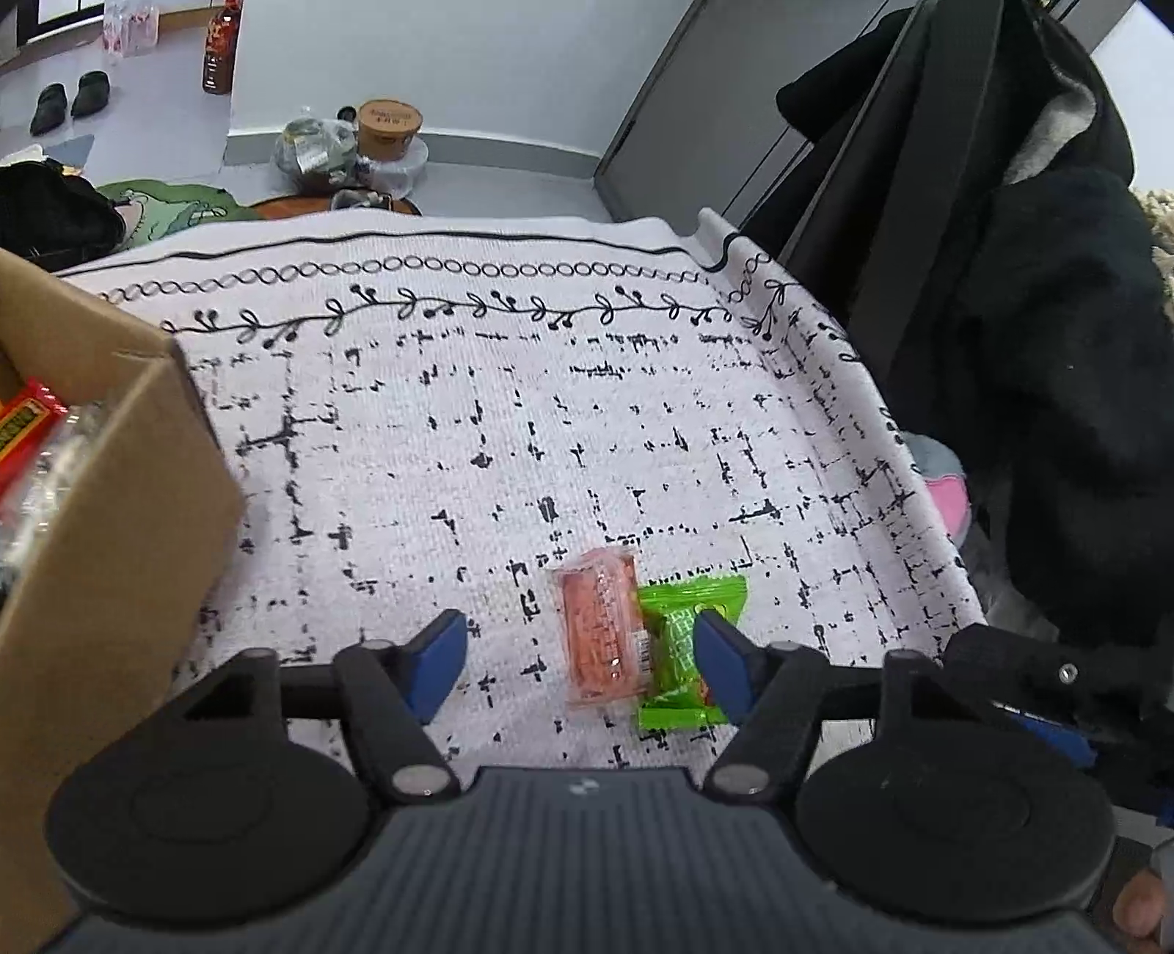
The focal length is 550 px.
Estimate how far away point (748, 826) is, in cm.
5.1
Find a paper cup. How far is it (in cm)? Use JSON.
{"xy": [388, 128], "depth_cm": 81.3}
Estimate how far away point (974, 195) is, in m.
0.22
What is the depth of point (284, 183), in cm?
84.7
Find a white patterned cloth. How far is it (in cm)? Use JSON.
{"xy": [478, 439], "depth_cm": 22.1}
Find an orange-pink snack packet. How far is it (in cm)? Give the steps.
Location: (602, 627)
Opposite edges: (590, 550), (617, 700)
Apparent size = √((617 − 590)² + (700 − 550)²) = 152 px
True size ≈ 5.7 cm
Depth = focal length × true size / apparent size = 550 × 5.7 / 152 = 20.6 cm
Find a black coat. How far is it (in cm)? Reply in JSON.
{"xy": [1028, 366], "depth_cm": 22.0}
